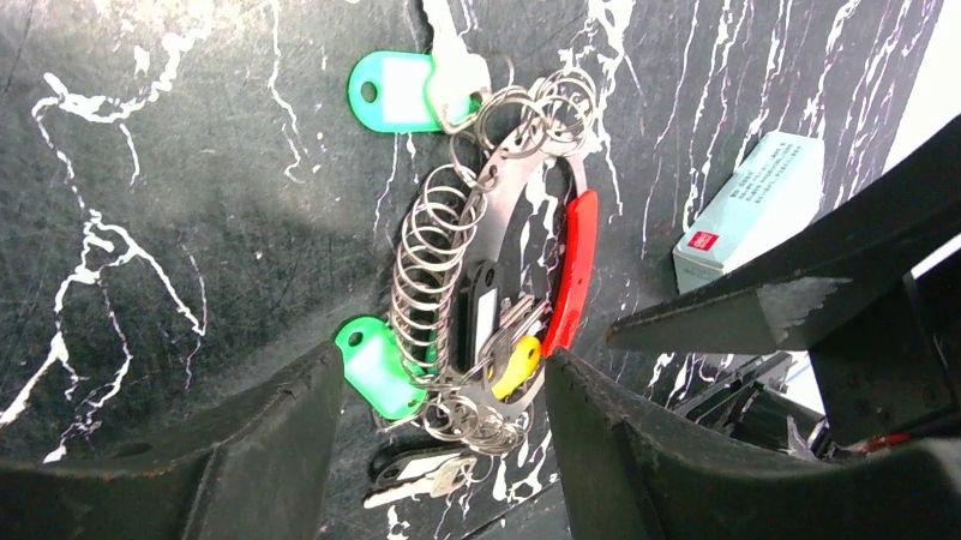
- To crop away whatever lies beyond the green key at (365, 341), on the side opposite the yellow key at (524, 359), which edge of the image would you trim, right or left?
= left
- If the robot grabbed the green key at (365, 341) when it meant to grab the yellow key at (524, 359), did it err to the left or right?
= left
